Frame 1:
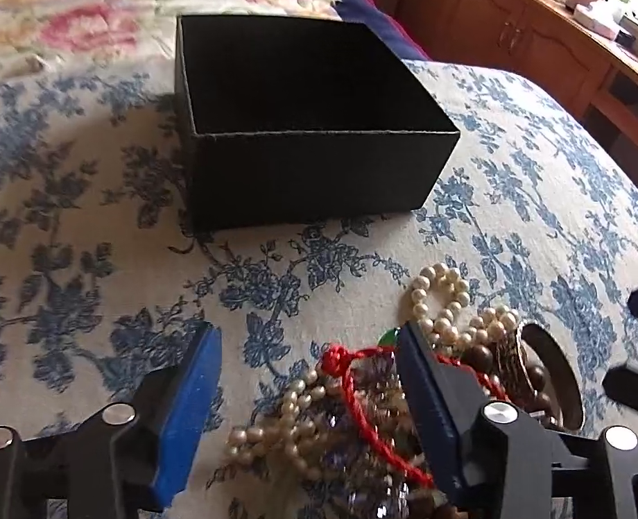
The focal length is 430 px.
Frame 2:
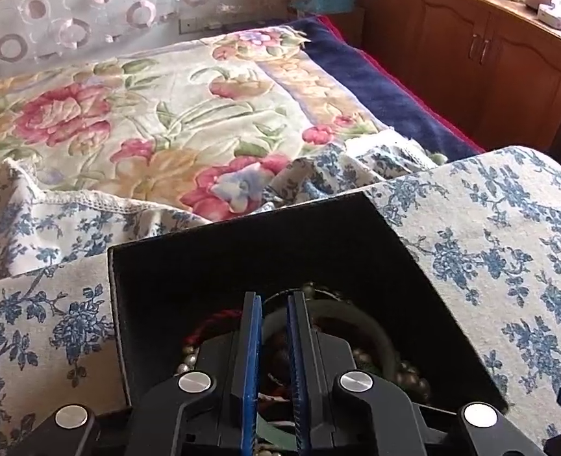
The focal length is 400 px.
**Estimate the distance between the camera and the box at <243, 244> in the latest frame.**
7.3 inches

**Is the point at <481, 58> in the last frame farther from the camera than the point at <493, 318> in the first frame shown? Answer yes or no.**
yes

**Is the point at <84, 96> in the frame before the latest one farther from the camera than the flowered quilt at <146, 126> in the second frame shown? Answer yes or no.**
no

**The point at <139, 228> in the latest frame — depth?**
23.1 inches

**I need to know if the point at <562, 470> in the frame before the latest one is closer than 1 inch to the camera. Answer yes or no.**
no

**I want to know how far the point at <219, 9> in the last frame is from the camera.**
69.4 inches

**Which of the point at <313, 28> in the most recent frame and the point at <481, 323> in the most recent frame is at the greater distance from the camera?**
the point at <313, 28> in the most recent frame

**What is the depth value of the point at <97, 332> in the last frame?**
7.7 inches

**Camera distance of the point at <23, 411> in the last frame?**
6.2 inches

